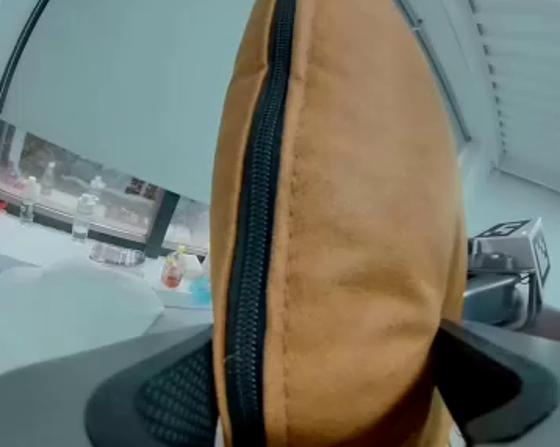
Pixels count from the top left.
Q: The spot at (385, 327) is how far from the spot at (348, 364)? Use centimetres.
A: Roughly 1.8 cm.
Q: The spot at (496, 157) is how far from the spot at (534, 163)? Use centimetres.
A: Roughly 55.7 cm.
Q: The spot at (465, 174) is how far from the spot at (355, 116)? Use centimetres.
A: Roughly 311.5 cm.
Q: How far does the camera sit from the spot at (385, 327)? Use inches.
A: Roughly 2.9 in.
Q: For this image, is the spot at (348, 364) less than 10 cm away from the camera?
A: Yes.
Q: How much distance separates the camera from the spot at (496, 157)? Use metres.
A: Roughly 2.354 m.
